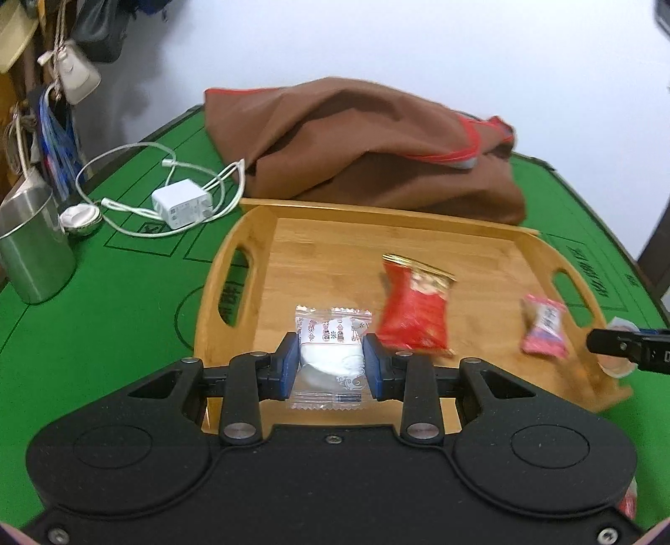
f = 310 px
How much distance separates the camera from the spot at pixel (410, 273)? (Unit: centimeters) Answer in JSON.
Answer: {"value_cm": 23.7}
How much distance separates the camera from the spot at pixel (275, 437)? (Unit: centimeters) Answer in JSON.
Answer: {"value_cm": 5.8}
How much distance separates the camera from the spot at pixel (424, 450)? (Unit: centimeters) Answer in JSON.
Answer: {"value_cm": 5.4}
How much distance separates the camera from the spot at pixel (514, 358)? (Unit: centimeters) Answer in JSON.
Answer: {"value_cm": 22.6}
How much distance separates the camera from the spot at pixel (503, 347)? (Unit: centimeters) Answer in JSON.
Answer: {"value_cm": 23.4}
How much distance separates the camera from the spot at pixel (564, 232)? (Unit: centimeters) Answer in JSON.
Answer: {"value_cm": 43.7}
